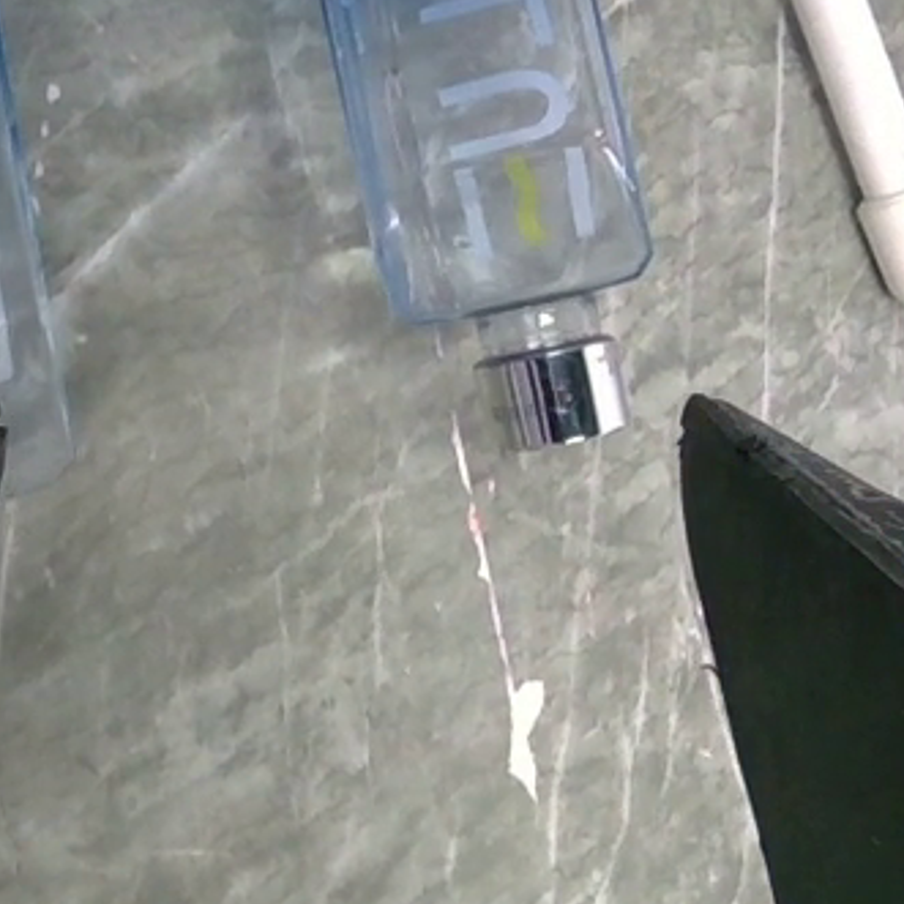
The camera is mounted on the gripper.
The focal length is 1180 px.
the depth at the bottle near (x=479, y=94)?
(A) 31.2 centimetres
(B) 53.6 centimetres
A
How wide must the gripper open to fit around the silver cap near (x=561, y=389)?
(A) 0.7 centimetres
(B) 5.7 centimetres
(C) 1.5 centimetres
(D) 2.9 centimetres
D
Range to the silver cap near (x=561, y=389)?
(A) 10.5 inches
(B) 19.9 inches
A
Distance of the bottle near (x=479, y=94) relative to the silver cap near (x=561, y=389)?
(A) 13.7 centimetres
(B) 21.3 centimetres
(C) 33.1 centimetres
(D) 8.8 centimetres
D
